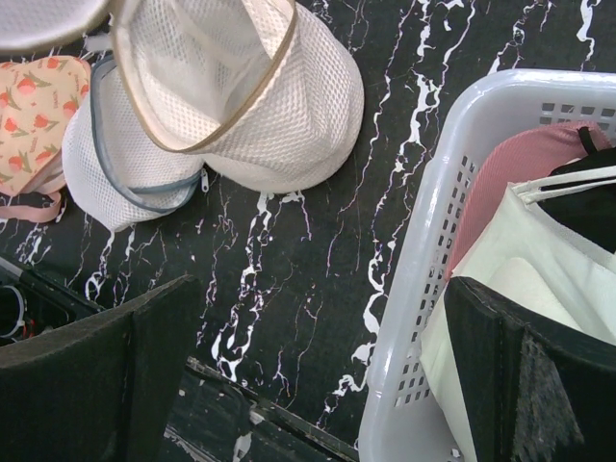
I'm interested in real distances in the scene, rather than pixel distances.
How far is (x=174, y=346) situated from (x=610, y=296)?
0.563ft

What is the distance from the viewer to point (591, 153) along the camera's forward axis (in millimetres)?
226

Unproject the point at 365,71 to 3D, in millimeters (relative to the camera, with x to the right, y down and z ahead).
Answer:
(55, -150, 392)

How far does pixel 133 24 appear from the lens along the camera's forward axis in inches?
12.29

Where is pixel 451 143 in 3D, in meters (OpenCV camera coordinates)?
(0.085, -0.052, 0.241)

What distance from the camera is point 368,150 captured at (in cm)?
38.0

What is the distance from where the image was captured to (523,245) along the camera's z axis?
0.210 meters

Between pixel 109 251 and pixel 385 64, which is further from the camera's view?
pixel 109 251

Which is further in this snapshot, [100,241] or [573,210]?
[100,241]

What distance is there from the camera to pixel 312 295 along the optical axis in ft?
1.270

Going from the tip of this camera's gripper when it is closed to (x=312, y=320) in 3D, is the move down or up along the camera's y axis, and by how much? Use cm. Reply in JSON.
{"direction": "down", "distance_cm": 6.3}

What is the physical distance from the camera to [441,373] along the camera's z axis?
10.12 inches

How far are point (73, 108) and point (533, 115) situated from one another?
1.776 ft

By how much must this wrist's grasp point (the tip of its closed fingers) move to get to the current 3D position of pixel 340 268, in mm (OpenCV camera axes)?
(25, 15, 228)

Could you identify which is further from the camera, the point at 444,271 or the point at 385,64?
the point at 385,64

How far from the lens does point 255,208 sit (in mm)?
429

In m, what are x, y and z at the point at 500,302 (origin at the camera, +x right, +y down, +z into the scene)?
(0.053, 0.020, 0.110)

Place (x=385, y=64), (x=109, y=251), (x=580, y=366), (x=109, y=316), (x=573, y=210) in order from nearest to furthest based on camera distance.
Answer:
(x=580, y=366)
(x=109, y=316)
(x=573, y=210)
(x=385, y=64)
(x=109, y=251)

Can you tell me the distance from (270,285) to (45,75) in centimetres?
42.6

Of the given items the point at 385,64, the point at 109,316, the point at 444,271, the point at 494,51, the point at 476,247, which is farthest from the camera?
the point at 385,64

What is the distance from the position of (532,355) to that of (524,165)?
0.678 ft

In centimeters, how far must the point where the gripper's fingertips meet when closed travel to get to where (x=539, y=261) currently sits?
12.2

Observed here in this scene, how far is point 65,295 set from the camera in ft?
1.786

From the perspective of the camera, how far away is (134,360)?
100mm

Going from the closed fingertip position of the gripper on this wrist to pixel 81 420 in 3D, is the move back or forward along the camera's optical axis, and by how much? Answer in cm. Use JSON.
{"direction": "back", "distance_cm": 6.9}

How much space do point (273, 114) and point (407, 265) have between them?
5.37 inches
